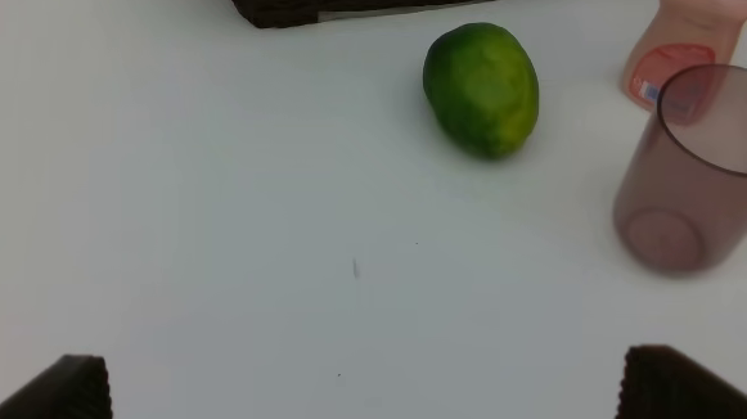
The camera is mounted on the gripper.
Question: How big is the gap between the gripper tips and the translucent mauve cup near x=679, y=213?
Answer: 307 mm, roughly.

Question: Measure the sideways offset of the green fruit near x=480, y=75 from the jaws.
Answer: That's 77 mm right.

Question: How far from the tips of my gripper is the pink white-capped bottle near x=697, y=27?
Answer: Distance is 379 mm.

